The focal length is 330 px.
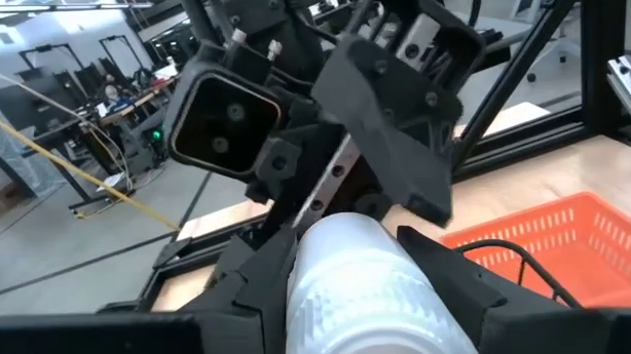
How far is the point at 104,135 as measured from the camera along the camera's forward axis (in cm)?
398.4

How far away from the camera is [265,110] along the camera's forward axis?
0.166m

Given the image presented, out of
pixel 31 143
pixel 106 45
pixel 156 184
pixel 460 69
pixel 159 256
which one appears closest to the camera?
pixel 460 69

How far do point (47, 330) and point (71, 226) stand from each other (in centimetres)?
452.1

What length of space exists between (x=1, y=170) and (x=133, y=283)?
4408 millimetres

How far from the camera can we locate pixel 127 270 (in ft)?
7.904

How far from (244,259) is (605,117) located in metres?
0.550

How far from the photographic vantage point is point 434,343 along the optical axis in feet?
0.174

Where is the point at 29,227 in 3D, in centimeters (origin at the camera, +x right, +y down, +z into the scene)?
(-362.0, 63.8, 416.4)

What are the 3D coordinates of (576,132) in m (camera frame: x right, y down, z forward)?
(0.376, -0.064, 0.475)

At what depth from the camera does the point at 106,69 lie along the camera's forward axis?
182.23 inches

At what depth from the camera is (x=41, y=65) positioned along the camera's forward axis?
4256 mm

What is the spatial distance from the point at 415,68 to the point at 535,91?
2.829 meters

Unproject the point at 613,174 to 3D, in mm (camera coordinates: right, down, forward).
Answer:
(365, -2, 403)

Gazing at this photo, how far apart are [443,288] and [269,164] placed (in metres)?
0.109

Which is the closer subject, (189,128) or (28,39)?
(189,128)

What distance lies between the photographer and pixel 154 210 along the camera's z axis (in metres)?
3.187

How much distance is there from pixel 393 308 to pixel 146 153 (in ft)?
15.949

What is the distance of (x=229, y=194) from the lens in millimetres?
2939

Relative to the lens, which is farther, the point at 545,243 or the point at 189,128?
the point at 545,243

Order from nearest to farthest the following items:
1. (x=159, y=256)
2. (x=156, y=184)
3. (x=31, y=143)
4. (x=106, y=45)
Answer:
(x=159, y=256) → (x=31, y=143) → (x=156, y=184) → (x=106, y=45)

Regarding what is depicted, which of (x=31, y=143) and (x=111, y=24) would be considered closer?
(x=31, y=143)

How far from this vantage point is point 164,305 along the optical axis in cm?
50.7
